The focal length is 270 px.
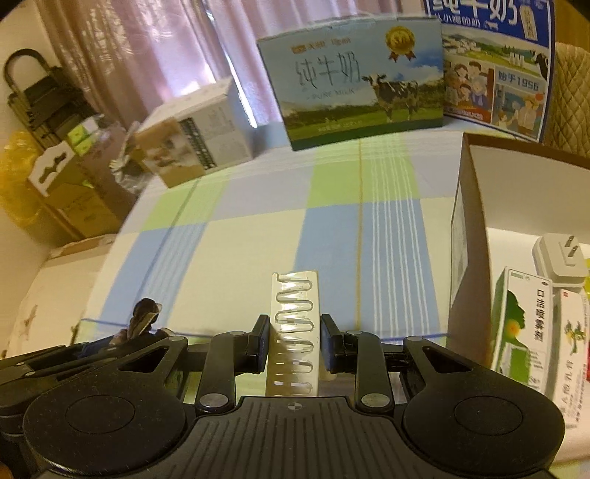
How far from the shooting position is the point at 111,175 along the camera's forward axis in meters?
0.950

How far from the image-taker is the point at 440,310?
0.753 feet

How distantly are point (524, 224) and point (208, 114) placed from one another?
468mm

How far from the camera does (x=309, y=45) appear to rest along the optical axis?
11.92 inches

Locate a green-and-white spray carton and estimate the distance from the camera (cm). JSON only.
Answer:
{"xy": [520, 321], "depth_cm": 16.6}

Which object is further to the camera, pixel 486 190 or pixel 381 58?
pixel 381 58

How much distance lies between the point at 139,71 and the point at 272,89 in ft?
4.408

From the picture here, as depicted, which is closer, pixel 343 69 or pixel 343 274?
pixel 343 274

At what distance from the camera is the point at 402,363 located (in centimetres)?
8.3

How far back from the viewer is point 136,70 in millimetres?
1084

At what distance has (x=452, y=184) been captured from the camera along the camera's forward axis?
1.044 feet

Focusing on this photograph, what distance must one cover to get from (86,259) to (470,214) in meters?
1.315

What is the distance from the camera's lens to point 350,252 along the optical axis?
297 mm

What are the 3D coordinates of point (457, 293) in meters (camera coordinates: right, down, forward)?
(0.130, 0.031, 0.192)

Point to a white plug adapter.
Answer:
(561,258)

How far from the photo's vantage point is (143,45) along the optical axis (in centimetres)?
97.0

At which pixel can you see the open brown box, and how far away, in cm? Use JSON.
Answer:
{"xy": [468, 236], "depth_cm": 17.0}

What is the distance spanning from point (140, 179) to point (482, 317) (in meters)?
1.141

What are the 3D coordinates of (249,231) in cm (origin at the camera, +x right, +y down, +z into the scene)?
(-6.0, -3.2, 36.0)

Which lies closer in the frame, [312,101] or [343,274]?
[343,274]
